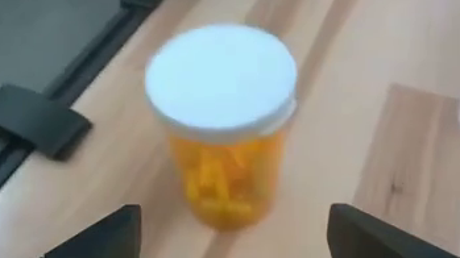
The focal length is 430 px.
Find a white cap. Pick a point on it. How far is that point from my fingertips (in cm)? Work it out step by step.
Where the fingertips would meet: at (238, 222), depth: about 10.9 cm
White cap: at (222, 71), depth: about 12.4 cm
Ahead = object depth - fingertip depth = 12.4 - 10.9 = 1.5 cm
Right of the fingertips: about -0.3 cm
Down from the fingertips: about -4.1 cm
Total distance = sqrt(ahead^2 + right^2 + down^2) = sqrt(1.5^2 + (-0.3)^2 + (-4.1)^2) = 4.4 cm
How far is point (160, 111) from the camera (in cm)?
11.9
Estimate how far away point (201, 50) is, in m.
0.129
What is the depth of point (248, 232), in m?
0.167
